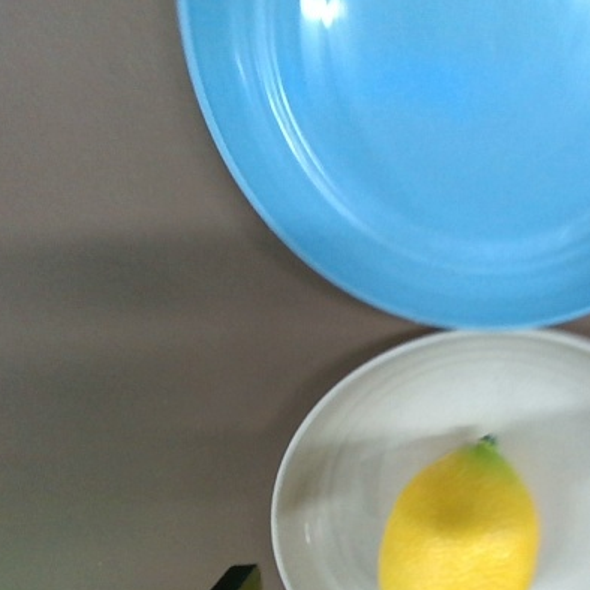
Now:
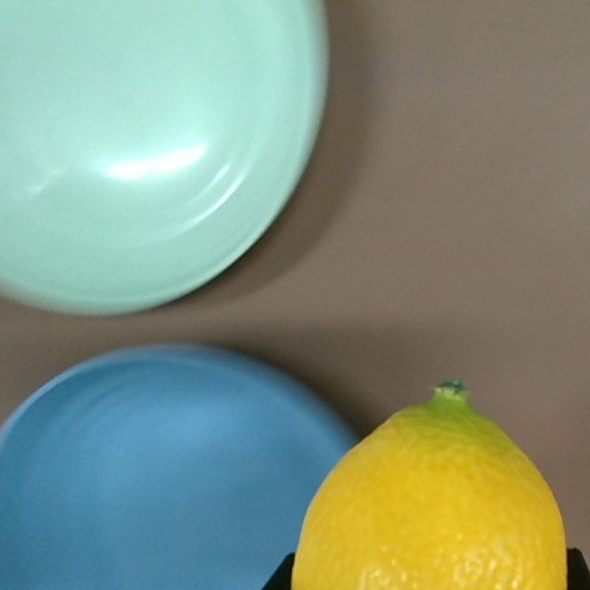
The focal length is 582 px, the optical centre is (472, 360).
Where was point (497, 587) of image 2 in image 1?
moved
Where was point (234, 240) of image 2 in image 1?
out of view
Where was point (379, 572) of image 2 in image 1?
moved
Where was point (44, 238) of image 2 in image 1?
out of view
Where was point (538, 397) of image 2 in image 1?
out of view
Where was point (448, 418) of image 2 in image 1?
moved
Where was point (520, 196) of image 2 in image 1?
out of view
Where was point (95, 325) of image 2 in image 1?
out of view
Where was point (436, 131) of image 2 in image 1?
out of view
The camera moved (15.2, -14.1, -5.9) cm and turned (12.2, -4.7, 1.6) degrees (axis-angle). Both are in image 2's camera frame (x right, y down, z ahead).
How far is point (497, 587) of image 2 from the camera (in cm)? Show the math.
Same point in image 1: it moved, so can't triangulate
Depth by eye ≈ 11.0 cm
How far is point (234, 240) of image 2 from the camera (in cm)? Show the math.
Same point in image 1: out of view, so can't triangulate
Depth by eye ≈ 25.0 cm
